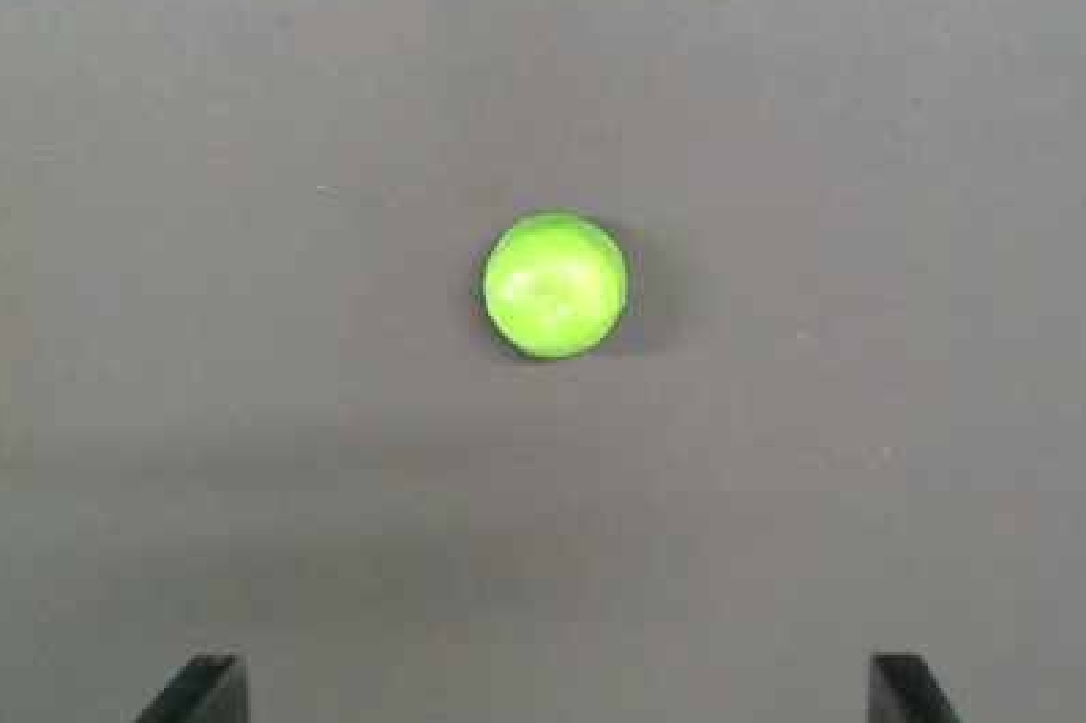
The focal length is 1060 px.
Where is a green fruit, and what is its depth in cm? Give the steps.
Pixel: (555, 274)
Endpoints: (522, 350), (587, 221)
Size in the image = √((587 − 522)² + (350 − 221)²) = 144 px
True size ≈ 7.7 cm
Depth = focal length × true size ÷ size in the image = 1060 × 7.7 ÷ 144 = 56.7 cm
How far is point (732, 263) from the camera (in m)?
0.614
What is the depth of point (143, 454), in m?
0.647
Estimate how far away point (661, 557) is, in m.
0.651
